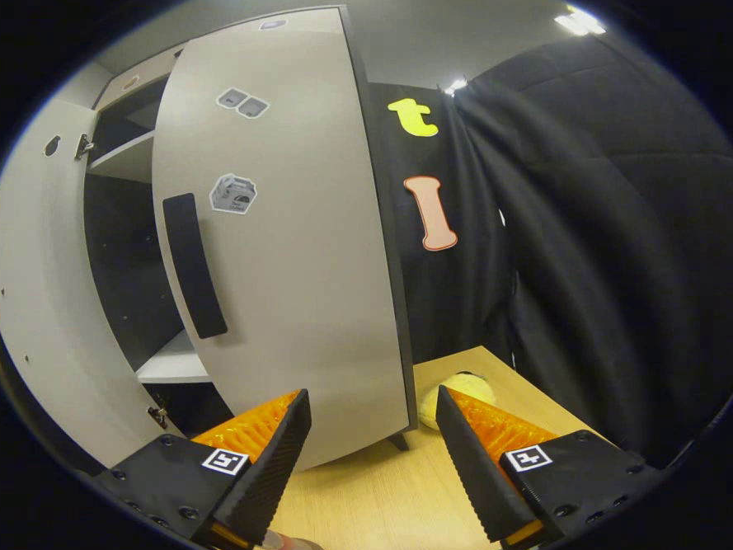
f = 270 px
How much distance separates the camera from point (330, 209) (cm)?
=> 28.8 cm
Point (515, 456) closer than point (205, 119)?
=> Yes
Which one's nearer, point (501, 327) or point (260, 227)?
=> Point (260, 227)
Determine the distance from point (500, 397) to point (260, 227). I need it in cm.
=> 71.3 cm
